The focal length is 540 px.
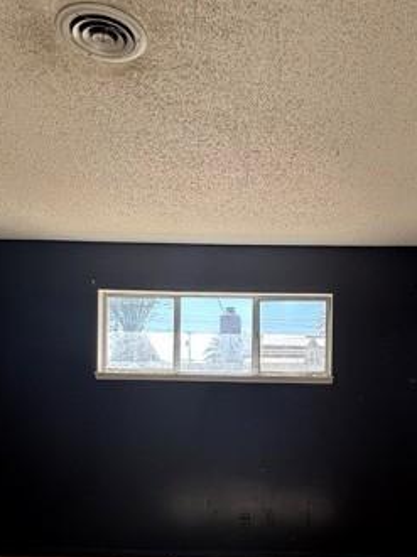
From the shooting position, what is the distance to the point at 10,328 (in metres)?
4.38

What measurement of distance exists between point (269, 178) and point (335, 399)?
1.91 metres

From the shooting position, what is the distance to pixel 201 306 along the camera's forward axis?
14.1 ft

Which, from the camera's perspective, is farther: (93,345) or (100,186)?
(93,345)

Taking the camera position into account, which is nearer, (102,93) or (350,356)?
(102,93)

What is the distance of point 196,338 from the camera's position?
425 centimetres

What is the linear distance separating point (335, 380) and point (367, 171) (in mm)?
1817

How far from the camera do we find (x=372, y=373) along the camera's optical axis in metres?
4.01

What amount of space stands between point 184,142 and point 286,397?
2.23 m

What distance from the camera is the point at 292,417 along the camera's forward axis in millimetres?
4006

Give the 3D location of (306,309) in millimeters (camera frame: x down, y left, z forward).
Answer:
(279, -780, 4223)

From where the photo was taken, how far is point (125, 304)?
438 cm

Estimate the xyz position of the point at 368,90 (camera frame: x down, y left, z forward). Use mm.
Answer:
(-631, -576, 2039)

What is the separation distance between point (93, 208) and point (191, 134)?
1288mm

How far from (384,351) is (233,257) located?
1.37m

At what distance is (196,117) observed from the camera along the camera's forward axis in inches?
90.8

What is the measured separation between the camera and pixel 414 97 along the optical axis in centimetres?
207

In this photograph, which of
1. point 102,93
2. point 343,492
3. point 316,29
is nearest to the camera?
point 316,29

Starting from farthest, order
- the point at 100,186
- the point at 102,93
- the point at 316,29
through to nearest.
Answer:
the point at 100,186 > the point at 102,93 > the point at 316,29

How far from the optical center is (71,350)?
4.29 metres

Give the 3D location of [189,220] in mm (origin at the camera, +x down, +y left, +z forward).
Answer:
(-331, 102, 3705)

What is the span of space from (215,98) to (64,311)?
264cm

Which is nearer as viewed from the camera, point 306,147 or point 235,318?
point 306,147
